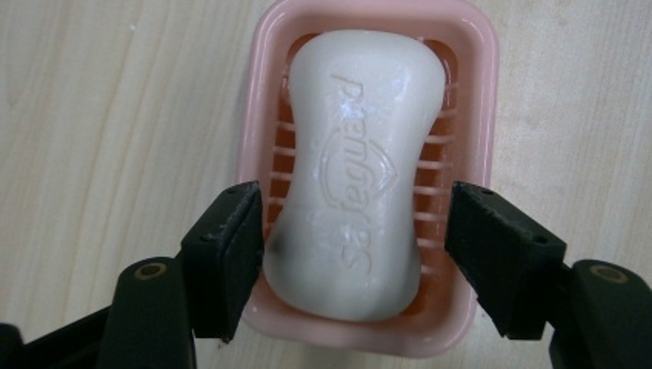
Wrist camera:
nearer the camera? the pink ribbed soap dish at pixel (480, 99) or the spot at pixel (68, 192)
It looks like the pink ribbed soap dish at pixel (480, 99) is nearer.
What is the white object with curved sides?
A bar of soap
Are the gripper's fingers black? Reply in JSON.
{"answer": "yes"}
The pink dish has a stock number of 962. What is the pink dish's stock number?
The pink dish's stock number is 962.
Where along the depth axis is the spot at pixel (359, 22), counting from the camera? In cm, please. Roughly is fine.
Around 12 cm.
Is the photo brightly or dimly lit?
Somewhat dimly lit
How far is the spot at pixel (538, 149) from where the picture was taken? In cm, please. Roughly is fine.
Close to 14 cm.
Does the spot at pixel (511, 57) or the spot at pixel (351, 255) sit farther from the camera?
The spot at pixel (511, 57).
